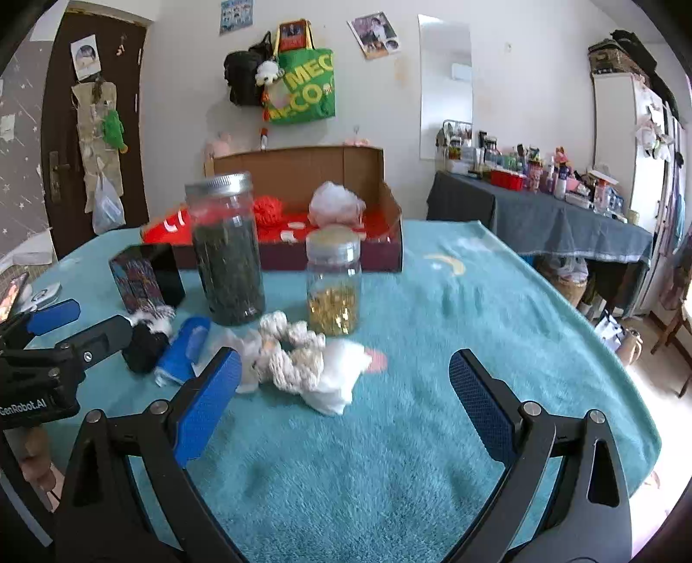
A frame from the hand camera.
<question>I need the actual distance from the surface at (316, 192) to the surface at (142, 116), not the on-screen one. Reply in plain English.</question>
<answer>From the surface at (316, 192) to the surface at (142, 116) it is 1.721 m.</answer>
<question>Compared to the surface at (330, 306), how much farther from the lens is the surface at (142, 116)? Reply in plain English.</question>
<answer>Relative to the surface at (330, 306), the surface at (142, 116) is further back by 0.941 m.</answer>
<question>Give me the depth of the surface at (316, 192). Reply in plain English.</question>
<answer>The photo places the surface at (316, 192) at a depth of 0.461 m.</answer>
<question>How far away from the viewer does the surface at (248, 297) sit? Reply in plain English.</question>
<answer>The distance from the camera to the surface at (248, 297) is 0.221 m.</answer>
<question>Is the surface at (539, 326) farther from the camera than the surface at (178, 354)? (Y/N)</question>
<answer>Y</answer>
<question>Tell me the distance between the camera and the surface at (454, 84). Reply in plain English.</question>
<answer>The photo places the surface at (454, 84) at a depth of 1.054 m.</answer>
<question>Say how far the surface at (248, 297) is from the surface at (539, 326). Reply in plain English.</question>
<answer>The actual distance between the surface at (248, 297) and the surface at (539, 326) is close to 0.277 m.</answer>
